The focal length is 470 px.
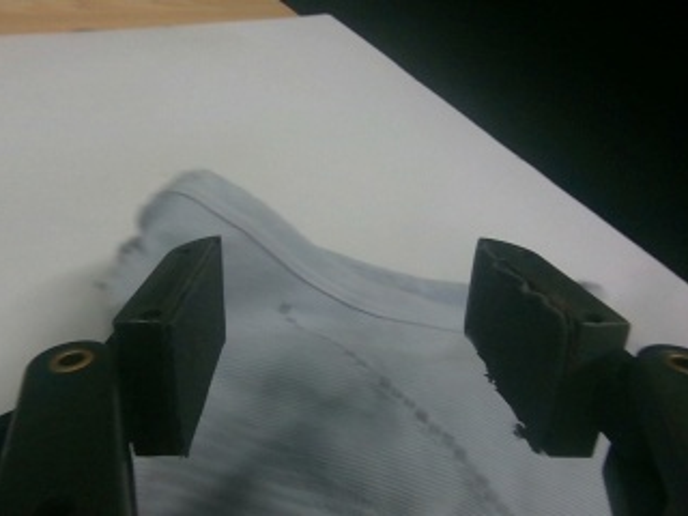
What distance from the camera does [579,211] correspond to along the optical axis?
41.4 centimetres

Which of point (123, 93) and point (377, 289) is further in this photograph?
point (123, 93)

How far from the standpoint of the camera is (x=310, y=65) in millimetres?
403

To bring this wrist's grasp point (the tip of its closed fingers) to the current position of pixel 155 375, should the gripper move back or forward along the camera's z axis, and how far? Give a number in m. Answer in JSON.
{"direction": "back", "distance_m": 0.045}

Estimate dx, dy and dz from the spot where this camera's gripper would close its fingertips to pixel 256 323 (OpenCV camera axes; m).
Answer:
(-0.040, 0.022, 0.095)

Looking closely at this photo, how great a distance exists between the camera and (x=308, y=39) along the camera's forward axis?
0.435 m

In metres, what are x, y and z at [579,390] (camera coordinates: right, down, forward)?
(0.037, 0.021, 0.076)

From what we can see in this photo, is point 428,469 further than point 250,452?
Yes

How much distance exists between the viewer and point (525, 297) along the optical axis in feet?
0.278

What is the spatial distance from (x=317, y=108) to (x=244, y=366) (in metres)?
0.231

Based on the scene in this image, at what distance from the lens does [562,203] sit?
411mm

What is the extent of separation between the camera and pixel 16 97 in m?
0.246

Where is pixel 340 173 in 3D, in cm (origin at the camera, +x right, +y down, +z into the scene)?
(-0.3, -5.7, 31.6)

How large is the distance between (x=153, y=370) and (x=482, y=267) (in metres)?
0.067

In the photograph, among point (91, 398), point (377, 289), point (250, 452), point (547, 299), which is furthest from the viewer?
point (377, 289)

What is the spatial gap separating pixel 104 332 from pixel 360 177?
0.642 ft

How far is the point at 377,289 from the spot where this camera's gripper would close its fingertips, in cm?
13.5

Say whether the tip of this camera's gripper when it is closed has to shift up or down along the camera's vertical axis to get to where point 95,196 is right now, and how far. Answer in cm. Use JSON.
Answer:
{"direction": "up", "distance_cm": 3.8}

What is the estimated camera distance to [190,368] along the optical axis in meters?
0.077

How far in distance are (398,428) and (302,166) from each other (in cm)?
17.5

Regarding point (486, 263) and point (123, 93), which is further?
point (123, 93)

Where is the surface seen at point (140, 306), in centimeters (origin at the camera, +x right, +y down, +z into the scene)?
(-3.3, 0.8, 7.3)

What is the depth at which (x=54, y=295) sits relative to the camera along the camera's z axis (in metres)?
0.183

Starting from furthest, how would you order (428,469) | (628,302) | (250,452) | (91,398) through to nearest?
(628,302) > (428,469) > (250,452) > (91,398)

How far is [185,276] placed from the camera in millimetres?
82

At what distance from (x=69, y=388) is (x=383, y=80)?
42.5 centimetres

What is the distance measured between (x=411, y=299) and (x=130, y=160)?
172 mm
